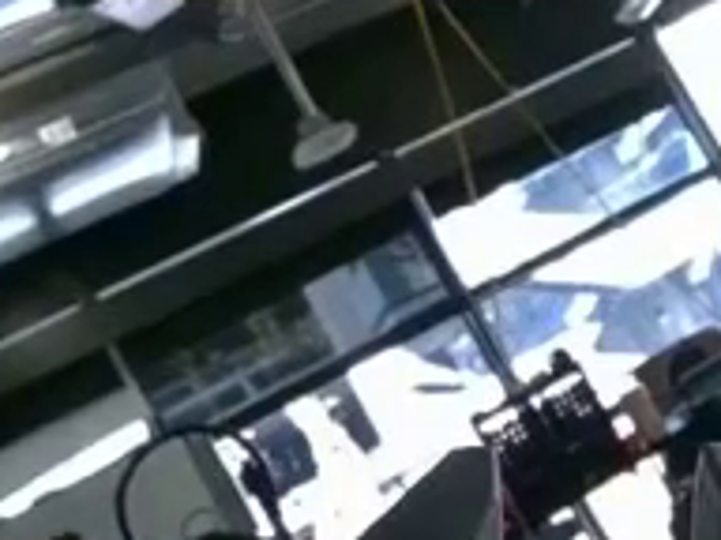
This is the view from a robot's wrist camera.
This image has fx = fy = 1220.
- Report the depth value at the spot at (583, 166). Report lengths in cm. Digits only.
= 450.4
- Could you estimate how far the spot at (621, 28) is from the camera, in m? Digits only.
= 4.548
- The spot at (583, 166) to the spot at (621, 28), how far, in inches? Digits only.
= 21.6
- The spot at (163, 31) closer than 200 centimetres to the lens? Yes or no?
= No
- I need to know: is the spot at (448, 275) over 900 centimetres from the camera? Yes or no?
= No
